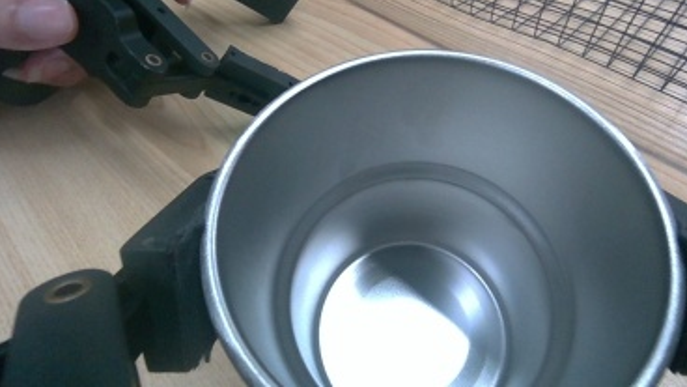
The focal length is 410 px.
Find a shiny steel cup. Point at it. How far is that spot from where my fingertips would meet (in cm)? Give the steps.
Where the fingertips would meet: pixel (411, 193), depth ≈ 11.2 cm
Shiny steel cup: pixel (439, 247), depth ≈ 12.3 cm
Forward = object depth - fingertip depth = 12.3 - 11.2 = 1.1 cm
Right of the fingertips ≈ 0.9 cm
Down from the fingertips ≈ 1.7 cm
Straight-line distance = √(forward² + right² + down²) = √(1.1² + 0.9² + 1.7²) = 2.2 cm
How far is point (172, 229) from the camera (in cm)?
6.7
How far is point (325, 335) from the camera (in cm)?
10.7
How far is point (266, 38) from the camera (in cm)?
23.5
